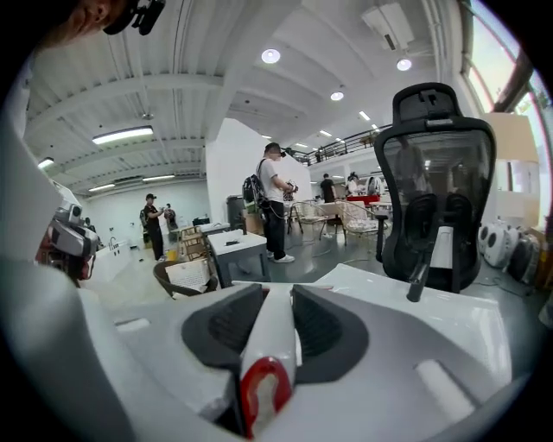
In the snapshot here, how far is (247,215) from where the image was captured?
9.842 feet

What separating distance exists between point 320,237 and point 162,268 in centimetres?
242.9

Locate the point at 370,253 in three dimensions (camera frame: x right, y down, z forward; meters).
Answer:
(1.251, 0.450, 1.508)

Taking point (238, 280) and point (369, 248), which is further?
point (369, 248)

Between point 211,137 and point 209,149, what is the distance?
27.5 centimetres

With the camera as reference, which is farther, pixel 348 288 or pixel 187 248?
pixel 187 248

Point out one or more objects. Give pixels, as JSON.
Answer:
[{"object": "squeegee", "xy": [269, 345]}]

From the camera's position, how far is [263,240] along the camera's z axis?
3.510ft

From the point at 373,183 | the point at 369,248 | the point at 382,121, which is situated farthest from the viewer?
the point at 382,121

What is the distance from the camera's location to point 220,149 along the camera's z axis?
113.67 inches

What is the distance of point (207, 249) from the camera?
219.5 cm

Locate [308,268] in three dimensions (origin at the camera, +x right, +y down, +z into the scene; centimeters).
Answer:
(35.6, 56.9, 143.8)

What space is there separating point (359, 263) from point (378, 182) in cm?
196.6

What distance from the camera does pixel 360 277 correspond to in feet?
1.353

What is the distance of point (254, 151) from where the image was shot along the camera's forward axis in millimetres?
3653

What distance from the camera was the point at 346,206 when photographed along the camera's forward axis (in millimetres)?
1750

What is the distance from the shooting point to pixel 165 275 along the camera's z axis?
33.79 inches

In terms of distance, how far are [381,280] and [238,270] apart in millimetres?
1194
